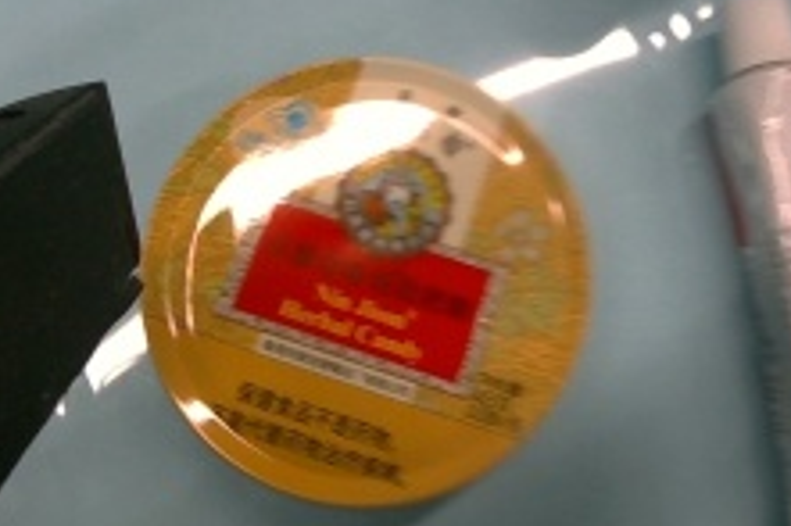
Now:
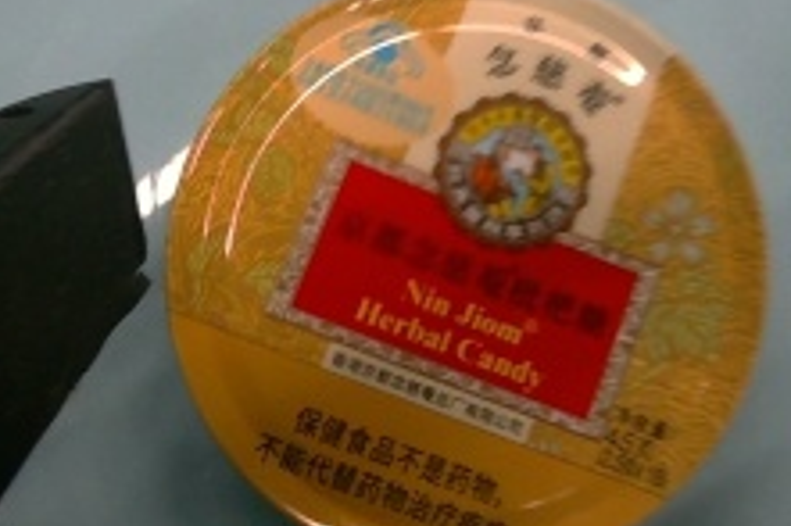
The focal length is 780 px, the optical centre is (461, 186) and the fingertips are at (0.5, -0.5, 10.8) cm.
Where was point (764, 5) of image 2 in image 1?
[608, 74]
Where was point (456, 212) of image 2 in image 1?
[353, 233]
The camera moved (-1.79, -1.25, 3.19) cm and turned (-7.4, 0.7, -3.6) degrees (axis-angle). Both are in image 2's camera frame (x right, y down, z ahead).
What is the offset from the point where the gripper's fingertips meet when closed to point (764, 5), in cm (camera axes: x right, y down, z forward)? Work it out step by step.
In image 1: (608, 74)
Lens distortion: small
Without the rotation = (608, 74) rotated by (7.4, -0.7, 3.6) degrees = (612, -21)
Shift in x = 612 - 764 = -152 px
Pixels from centre = 612 - 461 = 151 px
Depth = (focal length × move right - pixels from centre × move ahead) / shift = (780 × (-1.79) - 151 × 3.19) / (-152) = (-1396.2 - 481.69) / (-152) = -1877.89 / (-152) = 12.4 cm
Right of the camera = (x - centre x) × depth / focal length = (764 - 461) × 12.4 / 780 = 4.8 cm
Down from the camera = (y - centre y) × depth / focal length = (5 - 186) × 12.4 / 780 = -2.9 cm
From the fingertips = (right, down, depth) - fingertips = (4.8, -2.9, 12.4) - (0.5, -0.5, 10.8) = (4.3, -2.4, 1.6) cm
Between the fingers? no
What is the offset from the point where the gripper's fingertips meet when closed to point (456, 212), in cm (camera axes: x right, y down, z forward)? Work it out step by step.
In image 1: (353, 233)
Lens distortion: small
Without the rotation = (353, 233) rotated by (7.4, -0.7, 3.6) degrees = (344, 125)
Shift in x = 344 - 456 = -112 px
Pixels from centre = 344 - 461 = -117 px
Depth = (focal length × move right - pixels from centre × move ahead) / shift = (780 × (-1.79) - (-117) × 3.19) / (-112) = (-1396.2 - (-373.23)) / (-112) = -1022.97 / (-112) = 9.1 cm
Right of the camera = (x - centre x) × depth / focal length = (456 - 461) × 9.1 / 780 = -0.1 cm
Down from the camera = (y - centre y) × depth / focal length = (212 - 186) × 9.1 / 780 = 0.3 cm
From the fingertips = (right, down, depth) - fingertips = (-0.1, 0.3, 9.1) - (0.5, -0.5, 10.8) = (-0.6, 0.8, -1.7) cm
Between the fingers? yes
